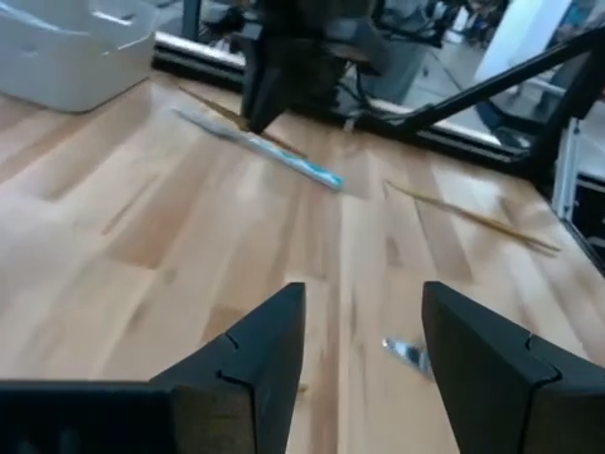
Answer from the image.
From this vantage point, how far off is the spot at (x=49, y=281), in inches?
10.2 inches.
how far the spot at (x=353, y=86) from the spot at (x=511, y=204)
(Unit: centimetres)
29.4 centimetres.
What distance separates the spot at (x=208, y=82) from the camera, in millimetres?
598 millimetres.
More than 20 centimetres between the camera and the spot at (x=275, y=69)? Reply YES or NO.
YES.
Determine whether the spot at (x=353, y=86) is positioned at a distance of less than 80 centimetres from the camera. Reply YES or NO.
YES.
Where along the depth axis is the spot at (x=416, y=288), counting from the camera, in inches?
13.5 inches.
